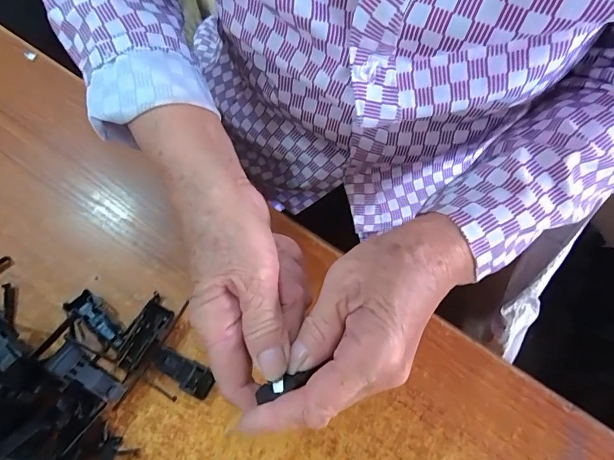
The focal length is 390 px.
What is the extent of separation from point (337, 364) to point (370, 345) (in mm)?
19

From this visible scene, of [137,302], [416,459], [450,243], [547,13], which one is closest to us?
[547,13]

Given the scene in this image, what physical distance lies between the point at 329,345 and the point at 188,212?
105 millimetres

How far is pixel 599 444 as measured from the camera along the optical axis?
27.1 centimetres

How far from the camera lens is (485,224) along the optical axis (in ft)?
0.730

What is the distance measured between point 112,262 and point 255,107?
183mm

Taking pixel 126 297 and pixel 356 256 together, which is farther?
pixel 126 297

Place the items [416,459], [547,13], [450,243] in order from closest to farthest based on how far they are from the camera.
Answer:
[547,13]
[450,243]
[416,459]

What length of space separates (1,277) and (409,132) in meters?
0.333

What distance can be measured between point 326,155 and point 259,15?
0.130m

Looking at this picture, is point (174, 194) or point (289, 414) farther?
point (174, 194)

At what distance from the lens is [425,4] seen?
197mm

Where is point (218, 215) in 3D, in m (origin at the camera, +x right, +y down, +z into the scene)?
(-0.047, -0.008, 0.206)

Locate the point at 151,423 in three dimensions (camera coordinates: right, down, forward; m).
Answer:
(-0.109, 0.136, 0.275)

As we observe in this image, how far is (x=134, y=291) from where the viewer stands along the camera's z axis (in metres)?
0.303

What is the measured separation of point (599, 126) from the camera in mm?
239

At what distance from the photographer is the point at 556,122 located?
251mm

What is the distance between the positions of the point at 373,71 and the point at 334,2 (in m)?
0.045

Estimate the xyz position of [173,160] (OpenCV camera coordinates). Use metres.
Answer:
(-0.076, -0.039, 0.222)

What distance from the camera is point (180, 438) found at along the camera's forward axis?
271 millimetres

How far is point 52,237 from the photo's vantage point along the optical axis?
31.5 cm

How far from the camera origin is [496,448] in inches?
10.65
